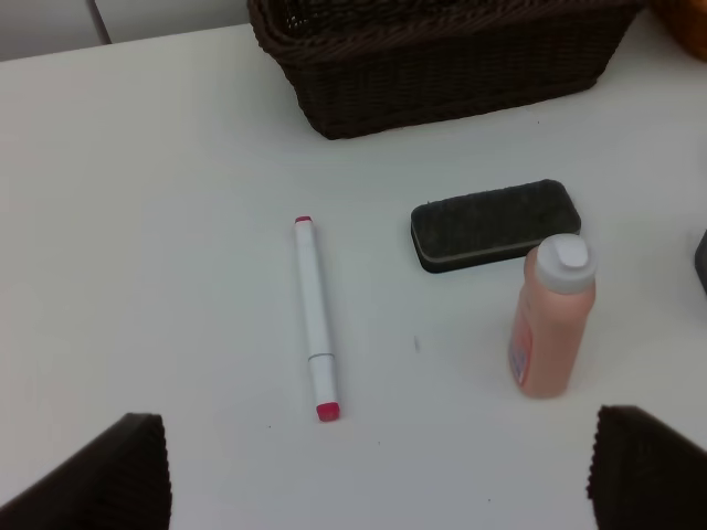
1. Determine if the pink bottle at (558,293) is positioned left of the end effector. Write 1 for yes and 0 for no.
0
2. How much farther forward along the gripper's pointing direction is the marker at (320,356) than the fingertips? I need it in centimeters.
Still 24.6 cm.
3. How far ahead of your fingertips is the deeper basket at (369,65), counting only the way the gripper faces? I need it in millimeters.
389 mm from the fingertips.
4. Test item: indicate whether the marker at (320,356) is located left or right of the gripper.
Left!
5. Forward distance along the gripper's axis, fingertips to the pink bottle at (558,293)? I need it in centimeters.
19.0 cm or so.
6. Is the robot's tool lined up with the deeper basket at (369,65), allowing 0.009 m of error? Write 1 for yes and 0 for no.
0
